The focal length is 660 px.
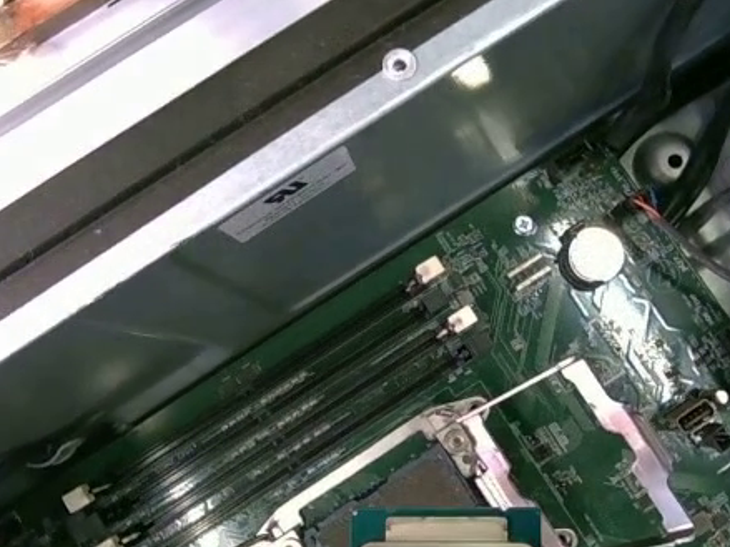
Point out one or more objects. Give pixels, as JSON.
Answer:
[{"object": "cpu cover", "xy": [617, 424]}]

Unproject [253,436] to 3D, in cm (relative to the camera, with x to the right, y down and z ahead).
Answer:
(-4.0, 5.9, 23.7)

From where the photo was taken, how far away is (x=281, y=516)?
0.758 ft

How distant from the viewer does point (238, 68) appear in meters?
0.098

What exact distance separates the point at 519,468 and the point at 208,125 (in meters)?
0.177

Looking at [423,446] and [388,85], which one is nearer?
[388,85]

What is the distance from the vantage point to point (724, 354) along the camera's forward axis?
22.9 cm

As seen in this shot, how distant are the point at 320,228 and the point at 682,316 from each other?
0.473ft

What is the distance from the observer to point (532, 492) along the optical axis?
226 mm

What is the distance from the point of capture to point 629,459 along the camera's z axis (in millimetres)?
226

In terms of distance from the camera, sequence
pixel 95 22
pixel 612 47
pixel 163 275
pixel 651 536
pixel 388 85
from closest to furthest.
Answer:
pixel 388 85
pixel 163 275
pixel 612 47
pixel 651 536
pixel 95 22

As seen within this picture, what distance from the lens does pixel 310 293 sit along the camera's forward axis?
0.234m

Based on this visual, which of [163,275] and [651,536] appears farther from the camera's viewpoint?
[651,536]

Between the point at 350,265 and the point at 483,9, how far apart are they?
13.8cm

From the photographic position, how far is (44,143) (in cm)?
28.4

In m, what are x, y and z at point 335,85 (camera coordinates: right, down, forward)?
(-0.004, -0.027, 0.098)

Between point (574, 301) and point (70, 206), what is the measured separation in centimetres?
18.4

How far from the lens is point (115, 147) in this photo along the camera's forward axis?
0.098 meters
